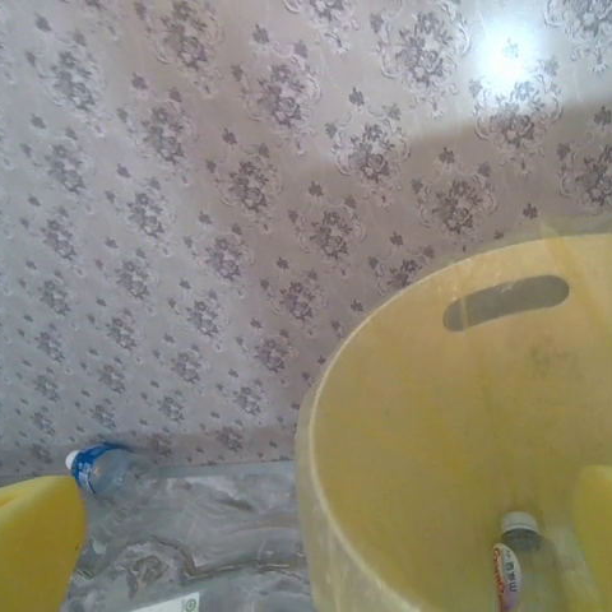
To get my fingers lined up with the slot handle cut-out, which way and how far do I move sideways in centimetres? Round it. right by 13 cm
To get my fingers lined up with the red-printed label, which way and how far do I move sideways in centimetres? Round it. right by 16 cm
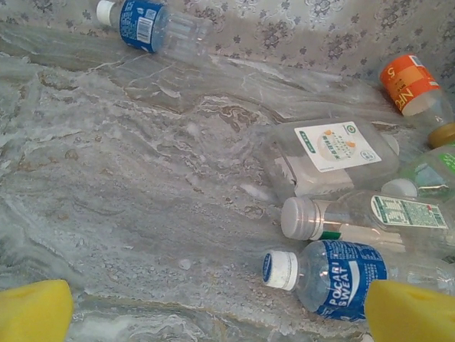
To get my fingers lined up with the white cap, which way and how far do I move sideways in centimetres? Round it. left by 16 cm
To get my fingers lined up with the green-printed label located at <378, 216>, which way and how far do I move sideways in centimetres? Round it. right by 15 cm
